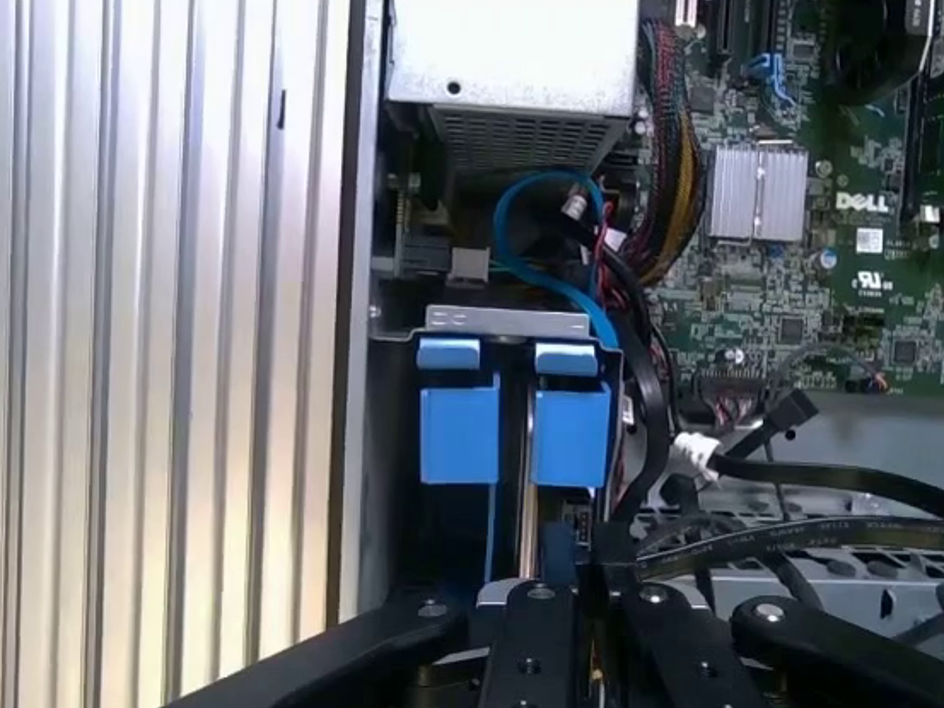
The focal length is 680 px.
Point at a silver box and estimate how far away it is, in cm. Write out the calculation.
Position in the image: (757, 181)
Opposite edges: (755, 240), (759, 146)
Size in the image = sqrt((759 - 755)^2 + (240 - 146)^2) = 94 px
Physical size ≈ 4.3 cm
Distance = focal length * physical size / size in the image = 680 * 4.3 / 94 = 31.1 cm
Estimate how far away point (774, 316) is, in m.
0.322
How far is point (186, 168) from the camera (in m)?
0.325
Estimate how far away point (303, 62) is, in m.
0.327
